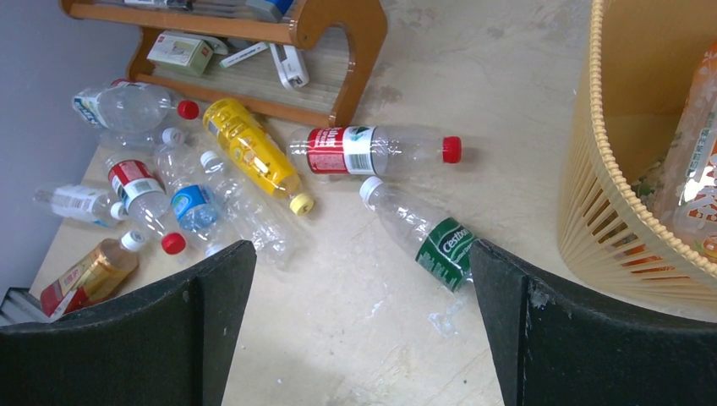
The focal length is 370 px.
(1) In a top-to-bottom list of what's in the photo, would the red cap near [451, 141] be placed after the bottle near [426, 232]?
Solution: No.
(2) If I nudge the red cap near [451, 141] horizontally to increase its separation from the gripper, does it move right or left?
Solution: Right.
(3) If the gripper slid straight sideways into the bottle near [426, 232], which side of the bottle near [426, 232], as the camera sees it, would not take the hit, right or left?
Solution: Right.
